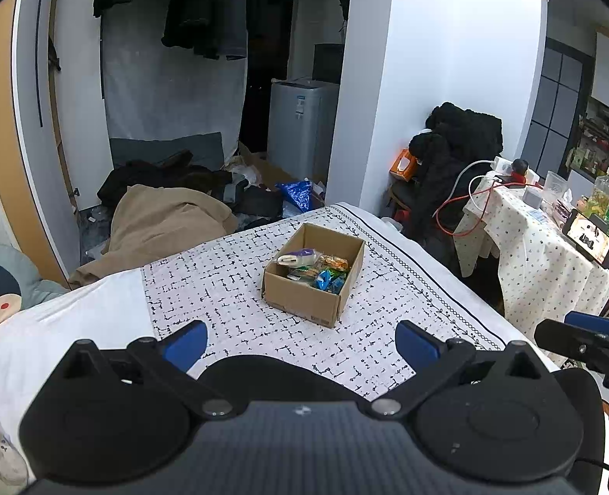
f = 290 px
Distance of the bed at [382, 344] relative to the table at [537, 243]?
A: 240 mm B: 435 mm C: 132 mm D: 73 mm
B

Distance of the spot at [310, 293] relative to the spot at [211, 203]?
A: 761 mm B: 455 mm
A

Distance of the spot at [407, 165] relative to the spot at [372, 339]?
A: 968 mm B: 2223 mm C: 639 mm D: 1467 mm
A

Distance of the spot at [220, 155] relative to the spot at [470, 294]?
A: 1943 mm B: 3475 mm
A

